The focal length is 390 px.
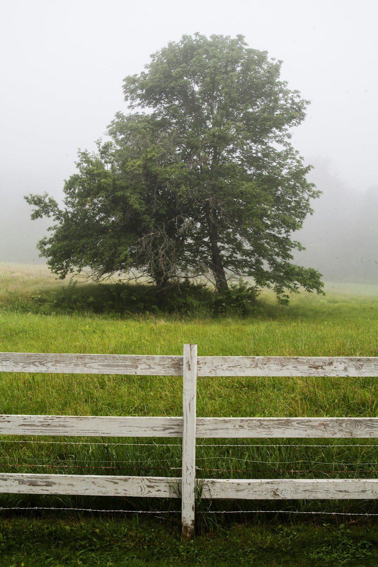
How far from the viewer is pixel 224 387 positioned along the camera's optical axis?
621 centimetres

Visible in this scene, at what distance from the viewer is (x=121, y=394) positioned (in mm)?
5887

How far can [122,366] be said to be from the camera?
348 cm

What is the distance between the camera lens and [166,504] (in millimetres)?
3773

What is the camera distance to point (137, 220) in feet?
65.3

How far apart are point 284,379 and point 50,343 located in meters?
5.72

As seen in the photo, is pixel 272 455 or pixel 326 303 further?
pixel 326 303

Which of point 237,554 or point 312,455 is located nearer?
point 237,554

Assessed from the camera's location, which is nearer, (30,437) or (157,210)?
(30,437)

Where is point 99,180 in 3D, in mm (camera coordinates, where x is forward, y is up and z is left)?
(17812, 4700, 4081)

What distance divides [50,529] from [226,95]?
2186 cm

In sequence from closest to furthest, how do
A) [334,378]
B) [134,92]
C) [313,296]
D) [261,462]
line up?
1. [261,462]
2. [334,378]
3. [134,92]
4. [313,296]

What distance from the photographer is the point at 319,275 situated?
65.0ft

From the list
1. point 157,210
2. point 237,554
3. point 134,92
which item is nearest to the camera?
point 237,554

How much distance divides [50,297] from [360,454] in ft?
58.2

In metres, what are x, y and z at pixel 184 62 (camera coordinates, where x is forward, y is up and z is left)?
(22.56, 12.72, 0.27)

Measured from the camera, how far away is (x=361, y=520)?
3760mm

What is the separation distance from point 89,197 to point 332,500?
1650cm

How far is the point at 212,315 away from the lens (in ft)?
59.3

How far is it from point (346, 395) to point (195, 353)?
3502mm

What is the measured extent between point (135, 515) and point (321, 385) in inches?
138

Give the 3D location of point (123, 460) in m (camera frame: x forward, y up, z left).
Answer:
(4.17, -1.88, 0.69)

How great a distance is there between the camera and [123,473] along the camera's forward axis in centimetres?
409
